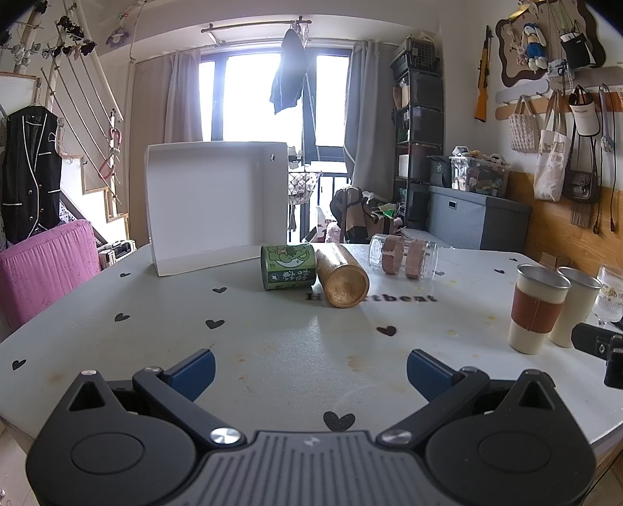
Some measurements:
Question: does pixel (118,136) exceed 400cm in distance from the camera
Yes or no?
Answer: No

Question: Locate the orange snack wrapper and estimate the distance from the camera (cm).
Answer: I can't answer that: there isn't an orange snack wrapper in the photo.

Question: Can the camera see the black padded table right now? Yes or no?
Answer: No

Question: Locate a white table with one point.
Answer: (273,350)

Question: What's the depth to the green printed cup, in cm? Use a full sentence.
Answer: The camera sees the green printed cup at a depth of 45.9cm.

